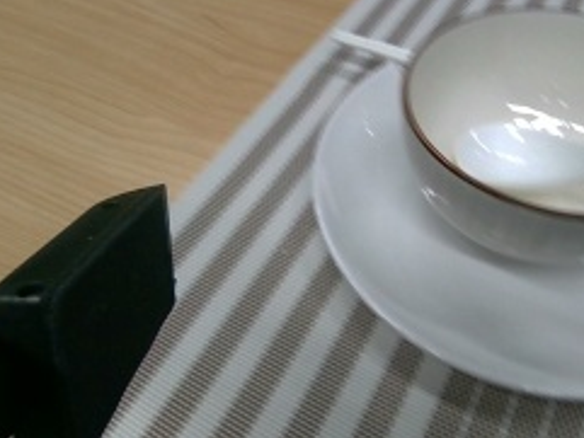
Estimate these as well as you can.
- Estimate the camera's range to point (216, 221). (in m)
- 0.26 meters
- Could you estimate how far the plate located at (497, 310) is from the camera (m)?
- 0.21 meters
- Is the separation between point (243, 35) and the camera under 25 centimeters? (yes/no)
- no
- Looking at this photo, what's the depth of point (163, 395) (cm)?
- 21 centimeters
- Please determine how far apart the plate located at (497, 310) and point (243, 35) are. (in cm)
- 24 centimeters
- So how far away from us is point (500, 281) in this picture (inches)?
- 9 inches
